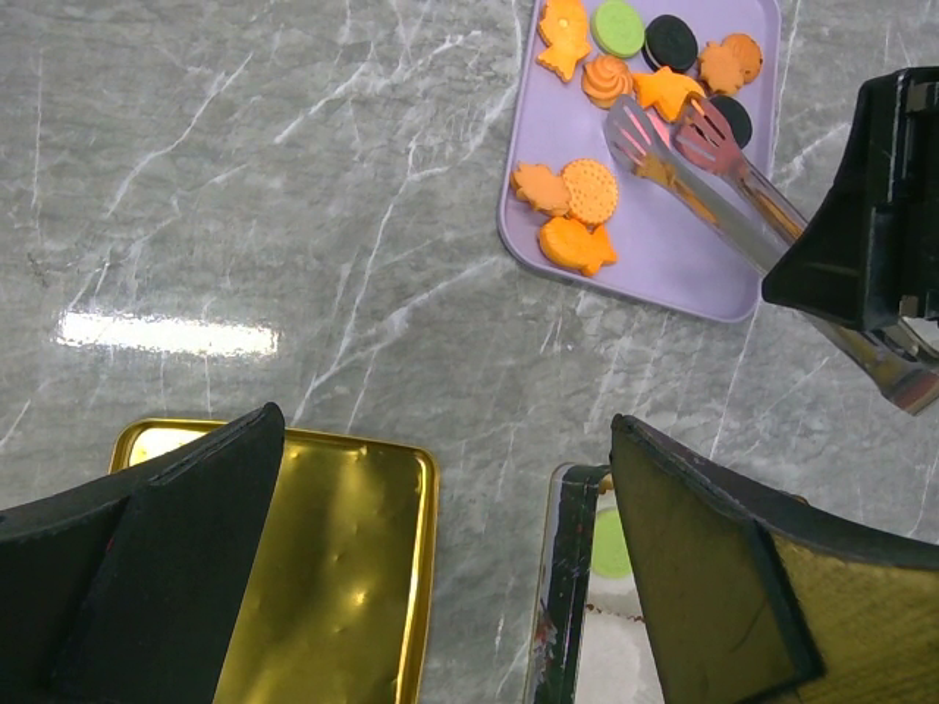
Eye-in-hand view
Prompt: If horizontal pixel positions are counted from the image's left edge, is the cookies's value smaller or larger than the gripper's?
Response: larger

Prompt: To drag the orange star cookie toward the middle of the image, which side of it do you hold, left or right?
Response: left

